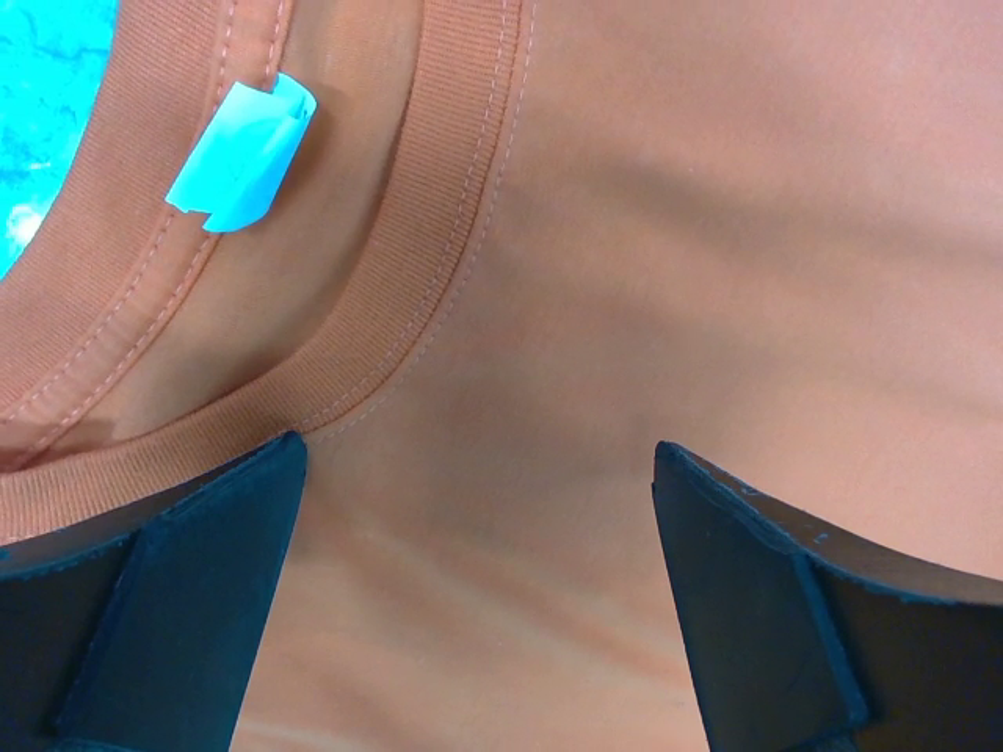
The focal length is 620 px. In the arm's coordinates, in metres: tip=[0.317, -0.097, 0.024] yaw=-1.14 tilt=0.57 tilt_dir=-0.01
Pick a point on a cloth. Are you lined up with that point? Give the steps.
Cloth: pixel (569, 234)
Spot straight below the gripper: (462, 428)
Gap right in the image ≈ 0.027 m
Gap up in the image ≈ 0.051 m
Image right, in the arm's axes = (cos(yaw), sin(yaw)) = (cos(-1.14), sin(-1.14)) = (0.418, -0.909)
Image up, in the arm's axes = (-sin(yaw), cos(yaw)) = (0.909, 0.418)
Move = gap right · image right + gap up · image up = 0.027 · (0.418, -0.909) + 0.051 · (0.909, 0.418) = (0.058, -0.003) m
Goal = tip + move = (0.317, -0.097) + (0.058, -0.003) = (0.375, -0.100) m
Length of the move = √(0.058² + (-0.003)²) = 0.058 m
Lined up (within 0.02 m)? 0.058 ≥ 0.02, so no
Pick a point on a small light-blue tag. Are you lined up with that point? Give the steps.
Small light-blue tag: pixel (231, 176)
Spot straight below the gripper: (462, 428)
Gap right in the image ≈ -0.046 m
Gap up in the image ≈ 0.064 m
Image right, in the arm's axes = (cos(yaw), sin(yaw)) = (cos(-1.14), sin(-1.14)) = (0.418, -0.909)
Image up, in the arm's axes = (-sin(yaw), cos(yaw)) = (0.909, 0.418)
Move = gap right · image right + gap up · image up = -0.046 · (0.418, -0.909) + 0.064 · (0.909, 0.418) = (0.039, 0.069) m
Goal = tip + move = (0.317, -0.097) + (0.039, 0.069) = (0.356, -0.028) m
Length of the move = √(0.039² + 0.069²) = 0.079 m
Lined up (within 0.02 m)? 0.079 ≥ 0.02, so no
